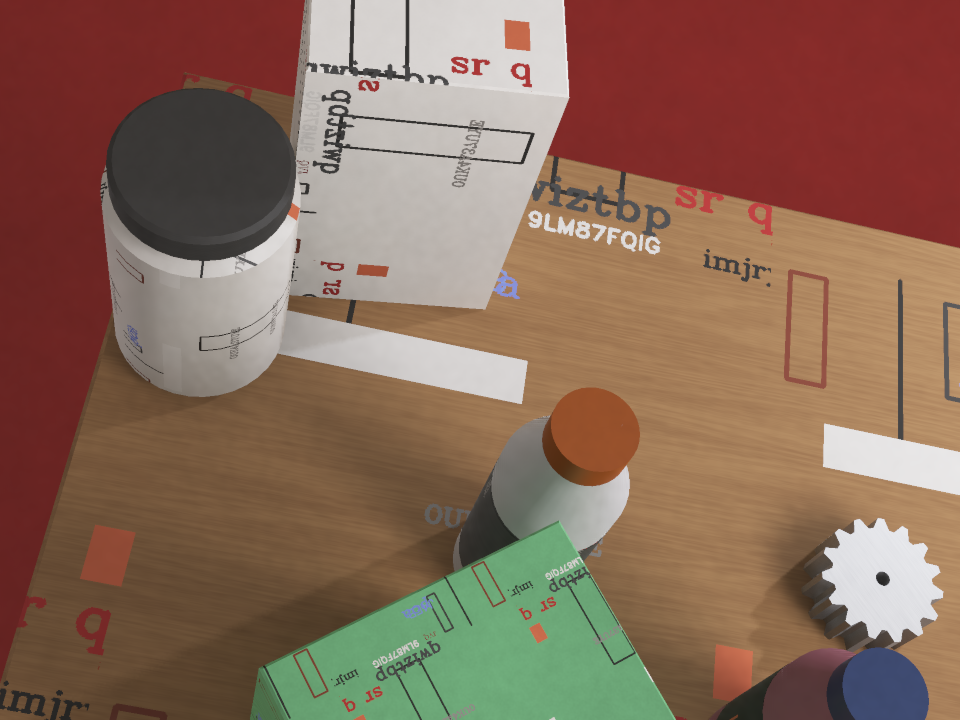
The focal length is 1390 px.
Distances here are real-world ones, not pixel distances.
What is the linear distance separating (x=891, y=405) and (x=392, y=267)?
242 mm

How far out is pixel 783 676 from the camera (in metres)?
0.490

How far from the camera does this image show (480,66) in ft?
1.596

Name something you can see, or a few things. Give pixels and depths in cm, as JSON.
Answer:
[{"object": "box", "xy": [420, 143], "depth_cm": 51.2}, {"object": "bottle", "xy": [556, 477], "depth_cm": 46.4}]

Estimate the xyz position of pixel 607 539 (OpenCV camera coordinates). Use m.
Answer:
(0.054, 0.076, 0.591)

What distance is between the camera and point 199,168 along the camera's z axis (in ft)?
1.594

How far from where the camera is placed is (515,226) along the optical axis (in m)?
0.565

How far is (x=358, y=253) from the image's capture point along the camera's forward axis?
1.909 ft

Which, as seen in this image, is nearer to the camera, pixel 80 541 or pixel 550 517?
pixel 550 517

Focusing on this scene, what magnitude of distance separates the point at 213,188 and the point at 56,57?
1068 millimetres

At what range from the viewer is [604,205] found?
0.666 meters

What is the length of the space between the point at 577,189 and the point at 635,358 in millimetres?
92

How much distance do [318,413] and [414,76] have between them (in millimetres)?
171

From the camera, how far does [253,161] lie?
491mm

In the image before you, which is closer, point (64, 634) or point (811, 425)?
point (64, 634)

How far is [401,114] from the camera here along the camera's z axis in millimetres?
496

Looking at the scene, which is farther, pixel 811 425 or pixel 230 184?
pixel 811 425

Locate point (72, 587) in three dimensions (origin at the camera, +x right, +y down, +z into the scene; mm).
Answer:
(-158, 88, 541)
